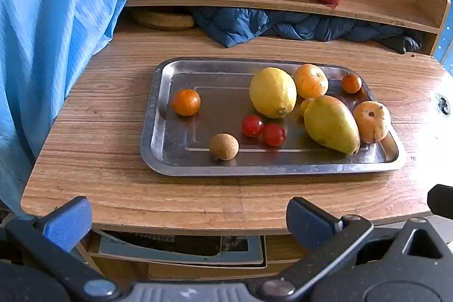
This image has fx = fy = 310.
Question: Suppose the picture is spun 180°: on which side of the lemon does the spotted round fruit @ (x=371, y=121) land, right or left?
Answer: left

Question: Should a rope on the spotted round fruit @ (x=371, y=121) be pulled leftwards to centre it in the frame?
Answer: yes

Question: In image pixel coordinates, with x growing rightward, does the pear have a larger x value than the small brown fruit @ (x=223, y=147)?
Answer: yes

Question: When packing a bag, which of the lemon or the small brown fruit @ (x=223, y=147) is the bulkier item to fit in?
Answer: the lemon

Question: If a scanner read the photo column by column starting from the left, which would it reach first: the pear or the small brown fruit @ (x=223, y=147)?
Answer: the small brown fruit

